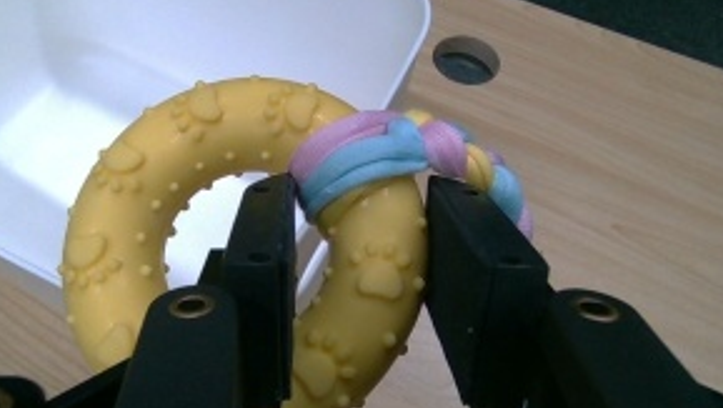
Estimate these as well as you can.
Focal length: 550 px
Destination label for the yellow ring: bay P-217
**Question:** Has point 424,103 got more than 16cm of space between it and the camera?
**Answer:** yes

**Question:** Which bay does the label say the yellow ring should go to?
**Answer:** Bay P-217

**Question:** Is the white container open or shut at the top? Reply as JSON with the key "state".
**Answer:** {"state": "open"}

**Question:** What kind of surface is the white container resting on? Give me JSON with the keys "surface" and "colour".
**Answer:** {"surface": "wood-grain tabletop", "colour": "light brown"}

**Question:** depth from camera for point 338,239
Report lengths in cm.
**Answer:** Estimated at 9.7cm.

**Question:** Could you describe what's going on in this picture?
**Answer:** A black two-jawed gripper is positioned around a yellow ring with raised paw prints and small bumps, which has a braided pink, blue and yellow cord looped around it. Behind it, a white container sits on a light wood-grain table with a round hole in it.

